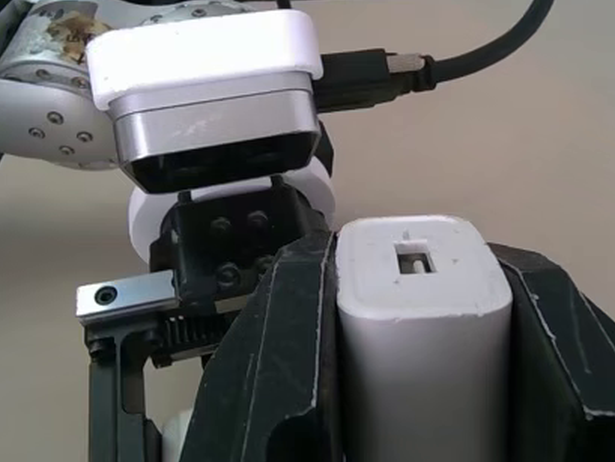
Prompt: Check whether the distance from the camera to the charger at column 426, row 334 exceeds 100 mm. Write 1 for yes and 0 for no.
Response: 0

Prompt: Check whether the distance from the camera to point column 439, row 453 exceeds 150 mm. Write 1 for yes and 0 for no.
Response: 0

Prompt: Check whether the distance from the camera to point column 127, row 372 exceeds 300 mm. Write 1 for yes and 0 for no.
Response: 0

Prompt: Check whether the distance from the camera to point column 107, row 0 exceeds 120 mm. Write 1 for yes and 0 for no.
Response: 1

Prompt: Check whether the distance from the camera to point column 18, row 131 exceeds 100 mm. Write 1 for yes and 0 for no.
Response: 1

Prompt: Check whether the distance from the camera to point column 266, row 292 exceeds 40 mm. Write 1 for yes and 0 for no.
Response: 1

